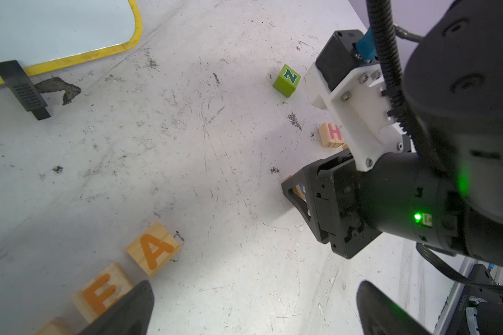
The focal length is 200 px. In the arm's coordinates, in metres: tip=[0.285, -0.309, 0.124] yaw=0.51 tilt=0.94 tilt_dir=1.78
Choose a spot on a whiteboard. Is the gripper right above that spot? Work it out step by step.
Whiteboard: pixel (34, 32)
Spot straight below the gripper: (213, 283)
Error right in the picture ≈ -0.157 m
Error up in the picture ≈ 0.161 m
Picture right, in the arm's axes = (cos(yaw), sin(yaw)) = (cos(0.51), sin(0.51)) = (0.873, 0.488)
Picture up, in the arm's axes = (-sin(yaw), cos(yaw)) = (-0.488, 0.873)
Move = error right × picture right + error up × picture up = -0.157 × (0.873, 0.488) + 0.161 × (-0.488, 0.873) = (-0.216, 0.064) m
Target = tip + move = (0.285, -0.309) + (-0.216, 0.064) = (0.069, -0.245) m
Length of the move = √((-0.216)² + 0.064²) = 0.225 m
Lined up (within 0.02 m)? 0.225 ≥ 0.02, so no
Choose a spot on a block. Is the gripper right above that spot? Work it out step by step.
Block: pixel (110, 284)
Spot straight below the gripper: (213, 283)
Error right in the picture ≈ -0.077 m
Error up in the picture ≈ 0.000 m
Picture right, in the arm's axes = (cos(yaw), sin(yaw)) = (cos(0.51), sin(0.51)) = (0.873, 0.488)
Picture up, in the arm's axes = (-sin(yaw), cos(yaw)) = (-0.488, 0.873)
Move = error right × picture right + error up × picture up = -0.077 × (0.873, 0.488) + 0.000 × (-0.488, 0.873) = (-0.067, -0.038) m
Target = tip + move = (0.285, -0.309) + (-0.067, -0.038) = (0.218, -0.347) m
Length of the move = √((-0.067)² + (-0.038)²) = 0.077 m
Lined up (within 0.02 m)? 0.077 ≥ 0.02, so no
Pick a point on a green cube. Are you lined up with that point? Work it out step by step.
Green cube: pixel (285, 84)
Spot straight below the gripper: (213, 283)
Error right in the picture ≈ 0.075 m
Error up in the picture ≈ 0.235 m
Picture right, in the arm's axes = (cos(yaw), sin(yaw)) = (cos(0.51), sin(0.51)) = (0.873, 0.488)
Picture up, in the arm's axes = (-sin(yaw), cos(yaw)) = (-0.488, 0.873)
Move = error right × picture right + error up × picture up = 0.075 × (0.873, 0.488) + 0.235 × (-0.488, 0.873) = (-0.049, 0.242) m
Target = tip + move = (0.285, -0.309) + (-0.049, 0.242) = (0.236, -0.067) m
Length of the move = √((-0.049)² + 0.242²) = 0.247 m
Lined up (within 0.02 m)? 0.247 ≥ 0.02, so no
